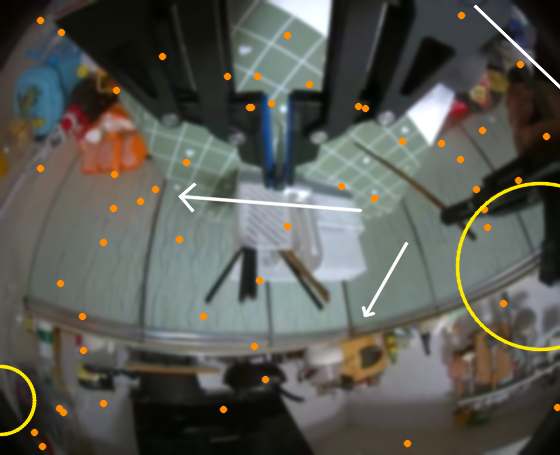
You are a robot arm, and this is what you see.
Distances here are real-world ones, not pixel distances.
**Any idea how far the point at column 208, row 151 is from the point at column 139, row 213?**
about 18.1 inches

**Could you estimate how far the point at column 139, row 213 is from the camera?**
about 24.1 inches

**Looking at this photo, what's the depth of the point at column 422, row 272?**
about 28.1 inches

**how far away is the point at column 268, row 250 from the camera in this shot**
about 15.4 inches

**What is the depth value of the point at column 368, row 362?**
about 43.1 inches

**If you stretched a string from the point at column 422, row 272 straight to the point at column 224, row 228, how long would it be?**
about 31.7 inches

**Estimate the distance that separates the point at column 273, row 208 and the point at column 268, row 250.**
about 3.4 inches

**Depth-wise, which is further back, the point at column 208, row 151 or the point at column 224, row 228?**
the point at column 224, row 228

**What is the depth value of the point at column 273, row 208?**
about 13.5 inches

